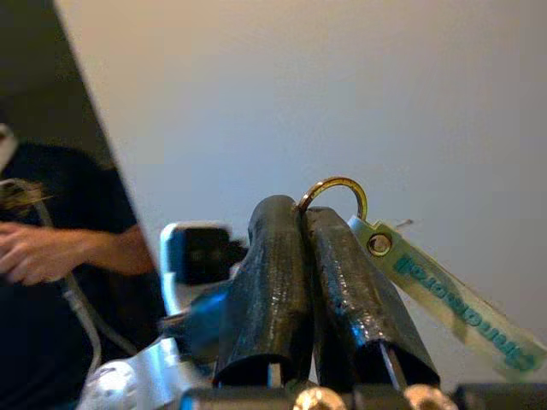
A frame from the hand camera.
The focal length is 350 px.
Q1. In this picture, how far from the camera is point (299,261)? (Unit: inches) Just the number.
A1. 2.7

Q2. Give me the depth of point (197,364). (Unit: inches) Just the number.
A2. 8.5

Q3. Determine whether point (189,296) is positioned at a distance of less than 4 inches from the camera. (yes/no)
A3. No.

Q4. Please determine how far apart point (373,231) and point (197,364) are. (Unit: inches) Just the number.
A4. 6.4

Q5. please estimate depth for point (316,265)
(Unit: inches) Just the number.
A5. 2.8

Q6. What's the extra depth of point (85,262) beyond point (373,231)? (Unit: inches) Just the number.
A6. 21.7

